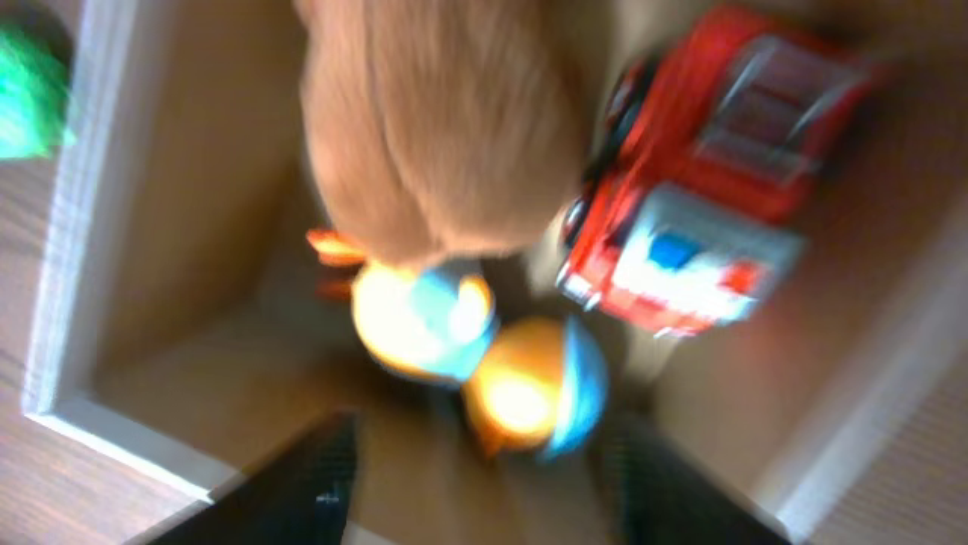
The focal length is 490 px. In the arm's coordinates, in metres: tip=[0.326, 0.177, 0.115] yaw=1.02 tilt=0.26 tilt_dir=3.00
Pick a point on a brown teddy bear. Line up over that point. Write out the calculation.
Brown teddy bear: at (448, 127)
Spot straight below the gripper: (510, 297)
Error right in the image ≈ -0.012 m
Error up in the image ≈ 0.064 m
Image right, in the arm's axes = (cos(yaw), sin(yaw)) = (cos(1.02), sin(1.02)) = (0.523, 0.852)
Image up, in the arm's axes = (-sin(yaw), cos(yaw)) = (-0.852, 0.523)
Move = error right · image right + error up · image up = -0.012 · (0.523, 0.852) + 0.064 · (-0.852, 0.523) = (-0.061, 0.023) m
New position = tip + move = (0.326, 0.177) + (-0.061, 0.023) = (0.265, 0.200) m
Distance to move = √((-0.061)² + 0.023²) = 0.065 m
Lined up before moving (within 0.02 m)? 0.065 ≥ 0.02, so no
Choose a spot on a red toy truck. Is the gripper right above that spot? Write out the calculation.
Red toy truck: at (728, 120)
Spot straight below the gripper: (510, 297)
Error right in the image ≈ 0.062 m
Error up in the image ≈ 0.067 m
Image right, in the arm's axes = (cos(yaw), sin(yaw)) = (cos(1.02), sin(1.02)) = (0.523, 0.852)
Image up, in the arm's axes = (-sin(yaw), cos(yaw)) = (-0.852, 0.523)
Move = error right · image right + error up · image up = 0.062 · (0.523, 0.852) + 0.067 · (-0.852, 0.523) = (-0.025, 0.088) m
New position = tip + move = (0.326, 0.177) + (-0.025, 0.088) = (0.301, 0.265) m
Distance to move = √((-0.025)² + 0.088²) = 0.091 m
Lined up (within 0.02 m)? 0.091 ≥ 0.02, so no
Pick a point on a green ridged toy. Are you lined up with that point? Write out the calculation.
Green ridged toy: at (35, 80)
Spot straight below the gripper: (510, 297)
Error right in the image ≈ -0.195 m
Error up in the image ≈ 0.089 m
Image right, in the arm's axes = (cos(yaw), sin(yaw)) = (cos(1.02), sin(1.02)) = (0.523, 0.852)
Image up, in the arm's axes = (-sin(yaw), cos(yaw)) = (-0.852, 0.523)
Move = error right · image right + error up · image up = -0.195 · (0.523, 0.852) + 0.089 · (-0.852, 0.523) = (-0.178, -0.120) m
New position = tip + move = (0.326, 0.177) + (-0.178, -0.120) = (0.148, 0.057) m
Distance to move = √((-0.178)² + (-0.120)²) = 0.215 m
Lined up (within 0.02 m)? 0.215 ≥ 0.02, so no
